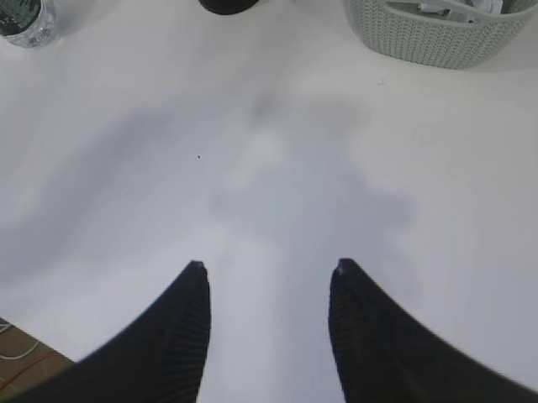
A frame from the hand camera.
Prompt: How far is the fingertip position from the green label at (15,23)? A rough figure will do.
Response: Around 450 millimetres, I'd say.

